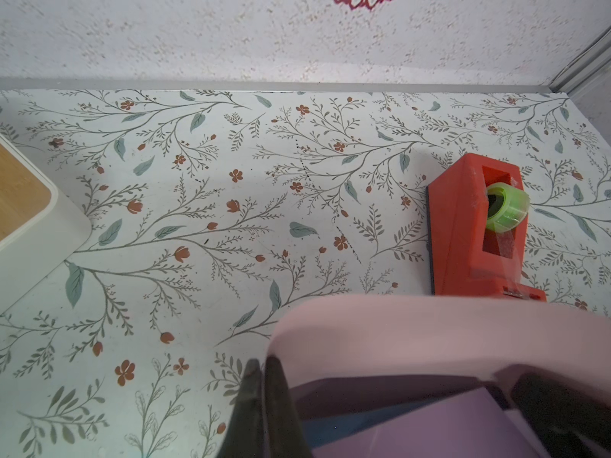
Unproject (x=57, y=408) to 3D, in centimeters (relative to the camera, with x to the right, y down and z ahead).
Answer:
(-18.9, 13.0, 17.2)

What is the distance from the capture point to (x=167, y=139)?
0.954ft

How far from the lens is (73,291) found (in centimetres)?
20.5

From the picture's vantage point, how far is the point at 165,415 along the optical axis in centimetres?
18.9

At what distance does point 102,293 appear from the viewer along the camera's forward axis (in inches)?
8.27

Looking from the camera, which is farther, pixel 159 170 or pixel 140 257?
pixel 159 170

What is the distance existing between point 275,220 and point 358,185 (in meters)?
0.114

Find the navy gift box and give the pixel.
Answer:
(353, 422)

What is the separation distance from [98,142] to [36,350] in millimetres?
209

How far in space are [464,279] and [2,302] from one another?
404mm

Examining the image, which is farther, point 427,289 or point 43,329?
point 427,289

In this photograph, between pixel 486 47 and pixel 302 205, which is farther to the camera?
pixel 486 47

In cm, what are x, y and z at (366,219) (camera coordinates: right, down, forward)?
(6.6, -1.1, 30.7)

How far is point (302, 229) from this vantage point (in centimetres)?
28.2

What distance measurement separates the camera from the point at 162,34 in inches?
12.24

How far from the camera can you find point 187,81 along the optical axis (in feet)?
1.110

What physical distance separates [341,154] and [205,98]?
19.6cm

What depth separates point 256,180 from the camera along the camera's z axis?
295 mm
